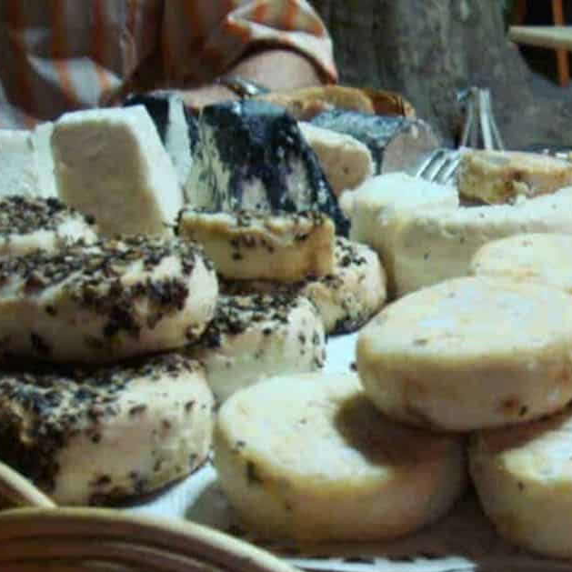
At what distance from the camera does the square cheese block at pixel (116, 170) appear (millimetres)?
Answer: It's about 611 millimetres away.
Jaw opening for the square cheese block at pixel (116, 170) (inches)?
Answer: Approximately 2.2 inches.
